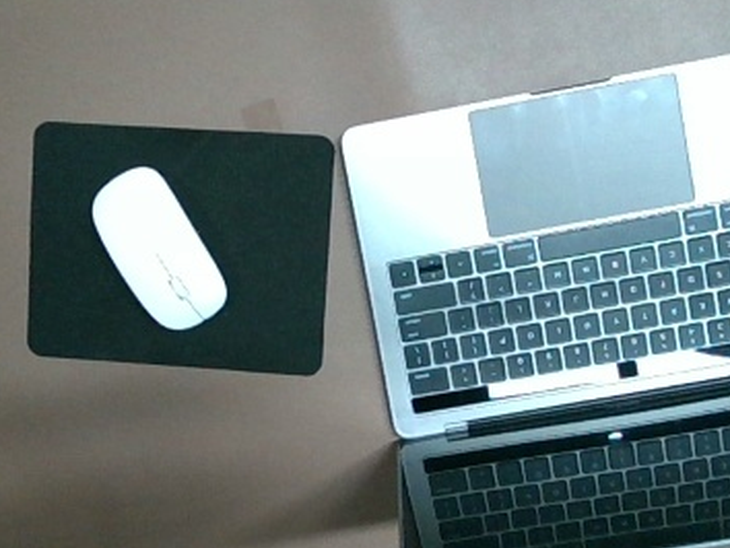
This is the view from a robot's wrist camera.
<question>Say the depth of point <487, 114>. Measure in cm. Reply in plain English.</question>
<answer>The depth of point <487, 114> is 52.3 cm.</answer>
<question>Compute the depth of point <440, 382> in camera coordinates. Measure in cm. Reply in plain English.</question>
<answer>The scene depth at point <440, 382> is 53.8 cm.</answer>
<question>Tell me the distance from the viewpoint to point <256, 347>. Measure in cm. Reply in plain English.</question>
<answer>The range from the camera to point <256, 347> is 54.2 cm.</answer>
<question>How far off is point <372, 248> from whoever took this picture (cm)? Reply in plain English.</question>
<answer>From the look of it, point <372, 248> is 53.1 cm from the camera.</answer>
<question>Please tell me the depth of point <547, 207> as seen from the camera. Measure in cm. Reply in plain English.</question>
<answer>The depth of point <547, 207> is 52.7 cm.</answer>
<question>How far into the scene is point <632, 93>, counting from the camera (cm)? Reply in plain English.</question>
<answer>The depth of point <632, 93> is 52.1 cm.</answer>
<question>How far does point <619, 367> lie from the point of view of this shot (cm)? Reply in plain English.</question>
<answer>Seen from the camera, point <619, 367> lies at a depth of 53.5 cm.</answer>
